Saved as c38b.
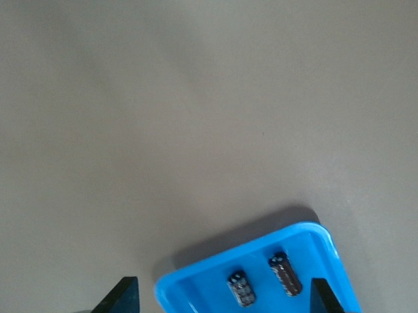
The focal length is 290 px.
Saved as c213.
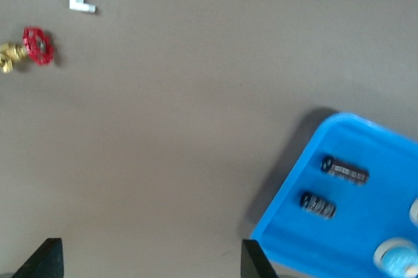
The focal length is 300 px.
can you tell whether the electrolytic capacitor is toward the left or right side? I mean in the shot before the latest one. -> Right.
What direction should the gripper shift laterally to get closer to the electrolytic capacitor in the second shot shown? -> Right.
